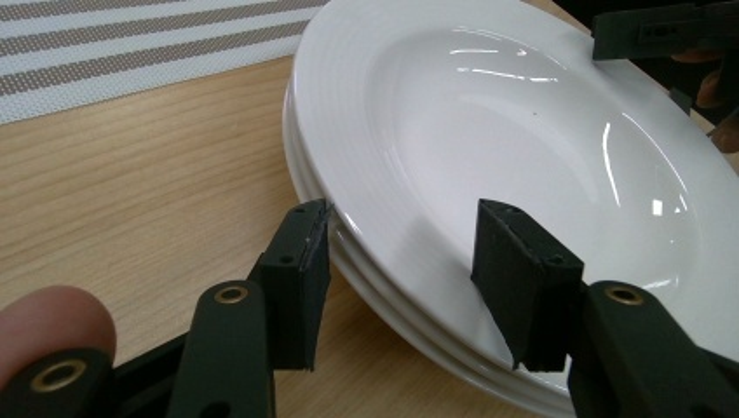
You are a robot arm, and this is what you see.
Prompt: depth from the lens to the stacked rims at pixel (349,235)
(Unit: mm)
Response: 97 millimetres.

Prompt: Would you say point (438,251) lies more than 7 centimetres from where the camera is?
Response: Yes.

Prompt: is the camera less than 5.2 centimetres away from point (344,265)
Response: No.

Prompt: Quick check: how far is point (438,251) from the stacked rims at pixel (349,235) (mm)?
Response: 24 millimetres.

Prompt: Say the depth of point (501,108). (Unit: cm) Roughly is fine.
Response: 20 centimetres.

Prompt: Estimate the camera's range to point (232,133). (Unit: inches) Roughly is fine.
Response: 7 inches.

